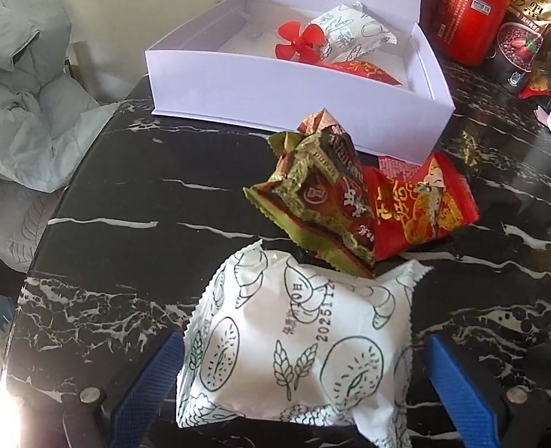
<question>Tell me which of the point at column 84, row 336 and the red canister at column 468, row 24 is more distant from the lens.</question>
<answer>red canister at column 468, row 24</answer>
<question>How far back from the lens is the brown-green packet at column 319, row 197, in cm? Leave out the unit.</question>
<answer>12.2</answer>
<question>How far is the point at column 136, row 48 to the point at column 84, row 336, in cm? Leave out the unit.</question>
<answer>75.8</answer>
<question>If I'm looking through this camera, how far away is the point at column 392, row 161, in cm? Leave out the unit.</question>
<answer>20.5</answer>
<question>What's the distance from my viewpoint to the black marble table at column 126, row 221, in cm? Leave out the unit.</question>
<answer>17.4</answer>
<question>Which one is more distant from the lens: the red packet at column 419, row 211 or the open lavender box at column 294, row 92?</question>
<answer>open lavender box</answer>
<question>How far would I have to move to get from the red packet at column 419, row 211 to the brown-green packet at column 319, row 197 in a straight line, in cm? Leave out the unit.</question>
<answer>7.4</answer>
